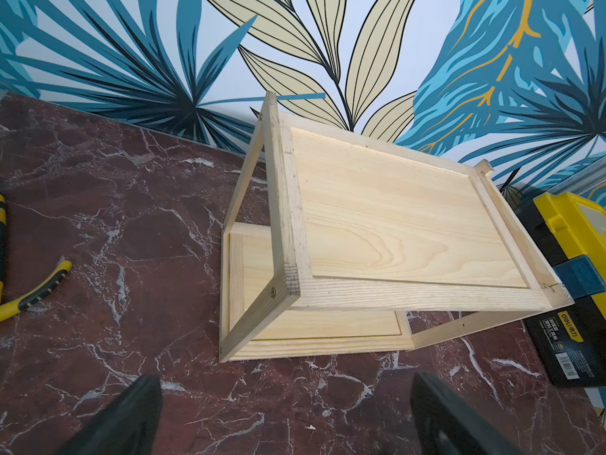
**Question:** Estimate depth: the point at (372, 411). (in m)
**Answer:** It's about 0.383 m away.

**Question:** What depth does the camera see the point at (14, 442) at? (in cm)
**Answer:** It's about 22.4 cm away.

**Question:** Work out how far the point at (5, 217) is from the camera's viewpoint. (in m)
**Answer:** Somewhere near 0.293 m.

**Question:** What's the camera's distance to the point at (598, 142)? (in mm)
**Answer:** It's roughly 634 mm from the lens.

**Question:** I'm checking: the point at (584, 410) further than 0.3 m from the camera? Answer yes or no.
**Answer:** yes

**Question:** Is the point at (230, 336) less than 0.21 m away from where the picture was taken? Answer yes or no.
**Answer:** no

